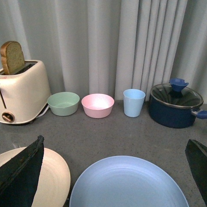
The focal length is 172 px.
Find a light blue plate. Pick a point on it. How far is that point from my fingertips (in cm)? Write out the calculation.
Where the fingertips would meet: at (112, 144), depth ≈ 10.0 cm
Light blue plate: at (127, 183), depth ≈ 38.4 cm
Forward = object depth − fingertip depth = 38.4 − 10.0 = 28.4 cm
Right of the fingertips ≈ 5.5 cm
Down from the fingertips ≈ 15.2 cm
Distance = √(forward² + right² + down²) = √(28.4² + 5.5² + 15.2²) = 32.7 cm
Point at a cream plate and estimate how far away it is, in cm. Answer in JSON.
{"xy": [54, 173], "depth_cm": 39.6}
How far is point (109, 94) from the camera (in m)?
0.752
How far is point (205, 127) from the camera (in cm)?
57.1
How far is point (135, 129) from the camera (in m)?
0.561
